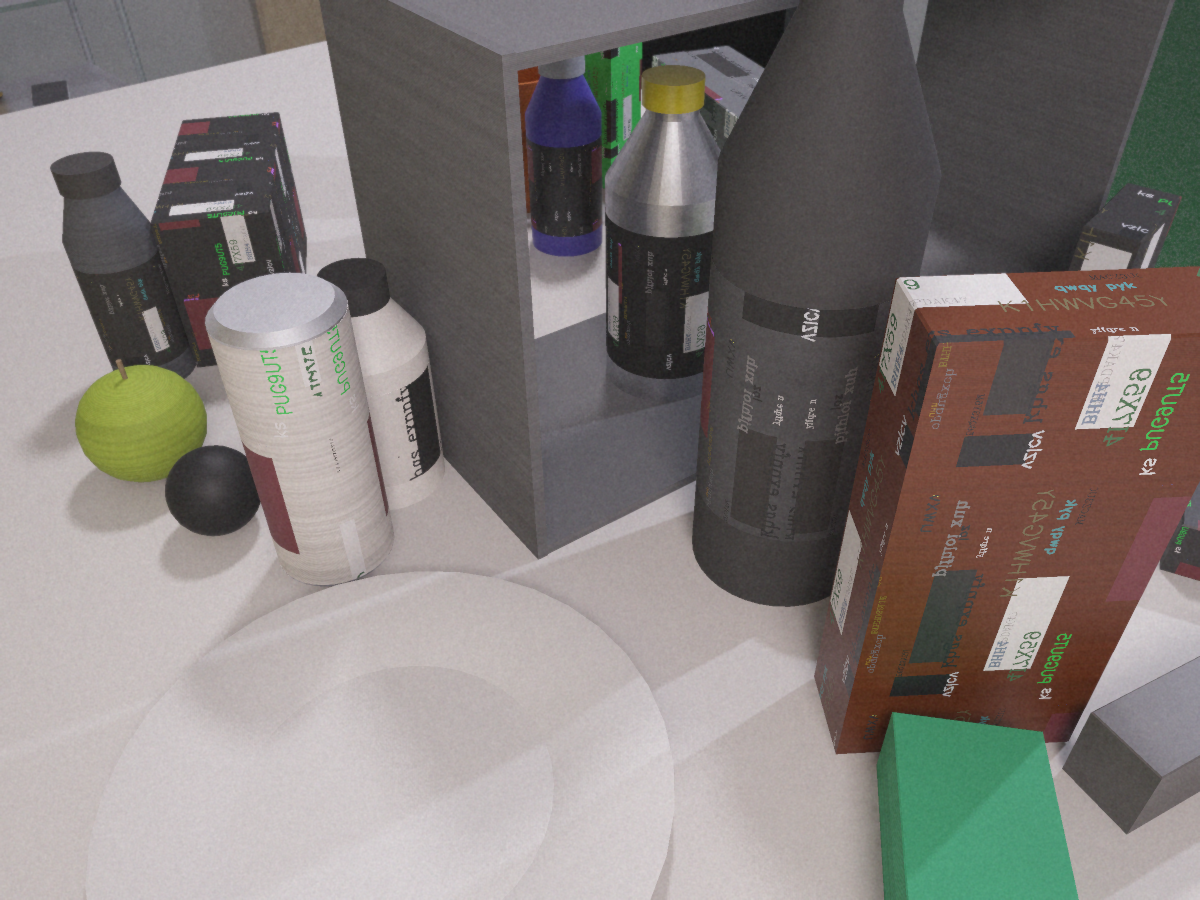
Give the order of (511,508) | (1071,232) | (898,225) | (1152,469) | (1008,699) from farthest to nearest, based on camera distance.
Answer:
(1071,232), (511,508), (1008,699), (898,225), (1152,469)

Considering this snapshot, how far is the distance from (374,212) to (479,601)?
0.622 feet

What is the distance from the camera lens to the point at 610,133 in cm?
73.2

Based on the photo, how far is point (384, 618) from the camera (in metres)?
0.406

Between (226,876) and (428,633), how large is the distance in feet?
0.379

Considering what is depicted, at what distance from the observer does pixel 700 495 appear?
1.380 feet

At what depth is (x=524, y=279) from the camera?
35.6 cm

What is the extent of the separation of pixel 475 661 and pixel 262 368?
0.143 meters

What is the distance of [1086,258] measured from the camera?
0.524 m

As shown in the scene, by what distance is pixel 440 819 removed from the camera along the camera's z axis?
34.2 centimetres

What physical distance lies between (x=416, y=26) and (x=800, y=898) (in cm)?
33.1

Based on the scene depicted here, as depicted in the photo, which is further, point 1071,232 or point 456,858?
point 1071,232

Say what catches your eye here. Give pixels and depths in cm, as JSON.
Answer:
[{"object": "bottle", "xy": [119, 266], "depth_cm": 50.8}]

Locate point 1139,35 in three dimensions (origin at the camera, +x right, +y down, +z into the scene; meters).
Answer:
(0.299, -0.230, 0.534)

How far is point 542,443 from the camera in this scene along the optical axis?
50.5cm

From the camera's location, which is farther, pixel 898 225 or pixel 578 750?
pixel 578 750

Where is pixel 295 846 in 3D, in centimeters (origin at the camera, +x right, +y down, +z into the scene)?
(-10.6, 13.8, 33.5)

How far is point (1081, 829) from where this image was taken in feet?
1.118
